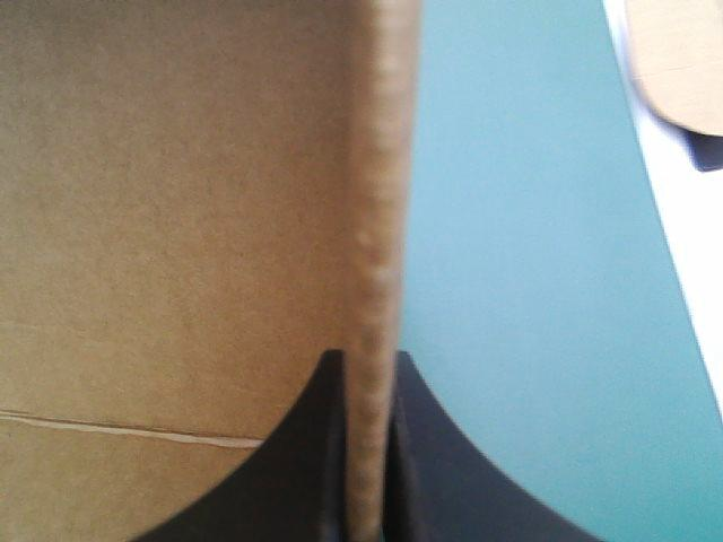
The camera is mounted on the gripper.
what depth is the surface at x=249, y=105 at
It's roughly 15.7 cm from the lens.
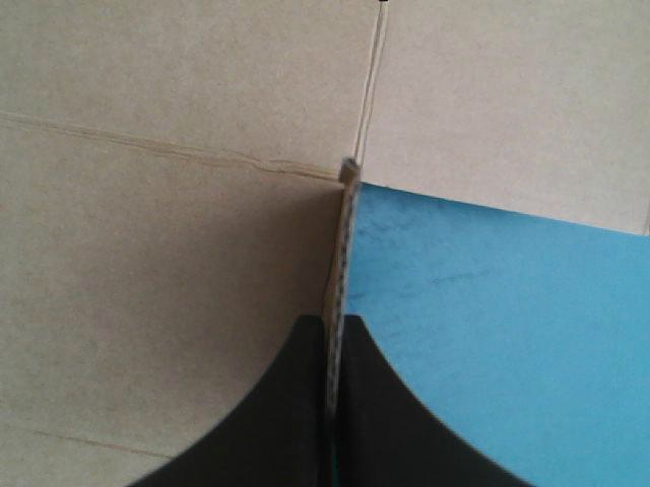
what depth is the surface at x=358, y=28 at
It's roughly 19.6 cm from the lens.
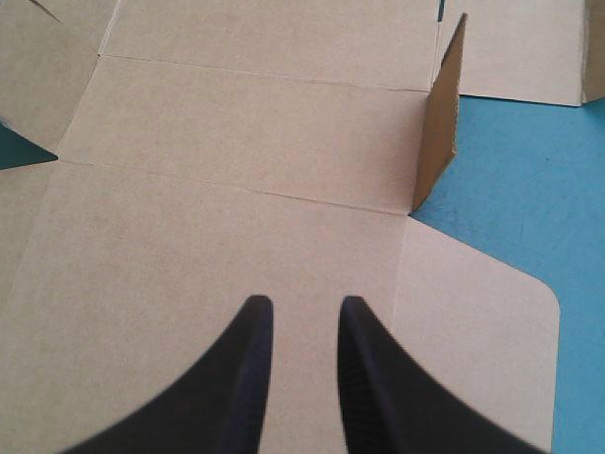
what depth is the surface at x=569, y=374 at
It's roughly 29.8 cm from the lens.
